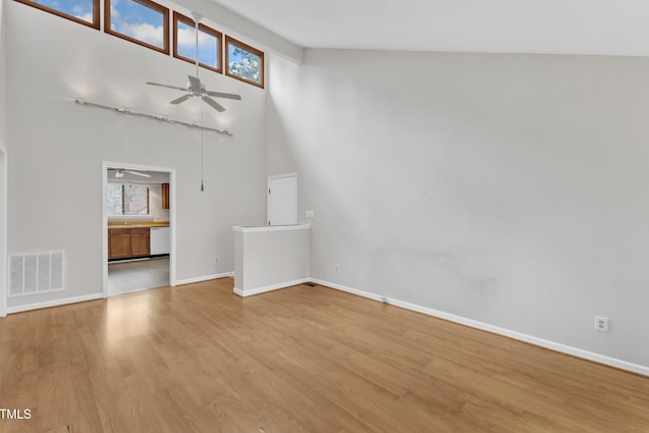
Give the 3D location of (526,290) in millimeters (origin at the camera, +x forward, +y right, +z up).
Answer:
(3040, 2125, -783)

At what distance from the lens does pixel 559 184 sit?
2.82 m

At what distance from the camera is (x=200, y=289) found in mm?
4867

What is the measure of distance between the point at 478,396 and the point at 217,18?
4.89m

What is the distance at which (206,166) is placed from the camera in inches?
216

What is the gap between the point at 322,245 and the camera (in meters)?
5.17

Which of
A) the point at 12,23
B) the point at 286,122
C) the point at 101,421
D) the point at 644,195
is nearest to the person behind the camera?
the point at 101,421

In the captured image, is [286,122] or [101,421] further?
[286,122]

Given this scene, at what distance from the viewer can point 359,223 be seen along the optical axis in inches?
181

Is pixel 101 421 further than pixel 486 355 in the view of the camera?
No

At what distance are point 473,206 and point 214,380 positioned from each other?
3.17 meters

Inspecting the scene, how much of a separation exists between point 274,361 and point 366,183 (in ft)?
9.27

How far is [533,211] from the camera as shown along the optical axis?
117 inches

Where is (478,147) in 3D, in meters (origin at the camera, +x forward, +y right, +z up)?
(3.32, 1.77, 0.80)

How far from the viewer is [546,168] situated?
2.89 metres

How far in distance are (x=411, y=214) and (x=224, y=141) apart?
154 inches

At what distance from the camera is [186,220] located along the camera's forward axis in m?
5.25

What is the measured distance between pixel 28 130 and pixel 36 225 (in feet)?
4.13

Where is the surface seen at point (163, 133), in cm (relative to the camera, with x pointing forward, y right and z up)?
(496, -278, 142)

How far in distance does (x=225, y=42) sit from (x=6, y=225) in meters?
4.63

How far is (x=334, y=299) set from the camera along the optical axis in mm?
4411

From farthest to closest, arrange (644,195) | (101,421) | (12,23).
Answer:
(12,23), (644,195), (101,421)

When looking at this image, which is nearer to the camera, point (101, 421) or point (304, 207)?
point (101, 421)
